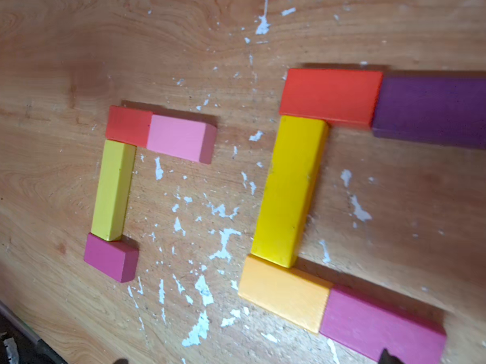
To hold on to the magenta block at (x=111, y=258) with a single half-width crop, which side should I cut away, right or left?
[1] left [2] right
=> 2
If the pink block at (x=362, y=321) and the dark red block at (x=127, y=128) were lined up directly in front of the lens without changing how far each is from it, which would stay fully visible, the pink block at (x=362, y=321) or the dark red block at (x=127, y=128)?
[1] the pink block [2] the dark red block
=> 1
Imagine arms parked at each side of the frame. Which arm, right or left, would need to stretch less to reach the magenta block at (x=111, y=258)?
[1] right [2] left
=> 2
Shifting the dark red block at (x=127, y=128) which way, right or left in the camera view, would widen the horizontal gap between it and the orange block at (x=329, y=95)?
[1] left [2] right
=> 1
If a line-scan sensor read this frame column by column starting from the left edge, which would it capture first, the purple block at (x=451, y=111) or the dark red block at (x=127, y=128)?
[1] the purple block [2] the dark red block
=> 2
If I tell someone standing where the camera is to look left of the purple block at (x=451, y=111) to find the pink block at (x=362, y=321), is that correct advice?
[1] yes [2] no
=> 1
